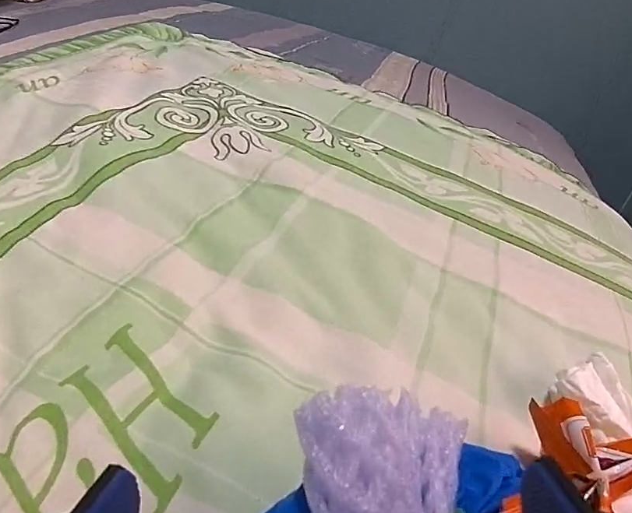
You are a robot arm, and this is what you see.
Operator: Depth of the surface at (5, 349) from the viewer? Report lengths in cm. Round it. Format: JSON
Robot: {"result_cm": 19}
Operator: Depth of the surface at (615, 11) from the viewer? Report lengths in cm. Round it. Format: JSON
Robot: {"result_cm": 121}
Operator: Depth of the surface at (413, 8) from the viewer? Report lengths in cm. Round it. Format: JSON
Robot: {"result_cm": 145}
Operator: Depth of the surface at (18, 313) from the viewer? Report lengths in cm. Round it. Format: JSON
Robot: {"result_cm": 22}
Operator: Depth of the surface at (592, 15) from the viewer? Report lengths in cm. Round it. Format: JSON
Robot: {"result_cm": 125}
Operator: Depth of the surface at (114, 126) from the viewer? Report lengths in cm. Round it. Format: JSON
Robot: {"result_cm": 41}
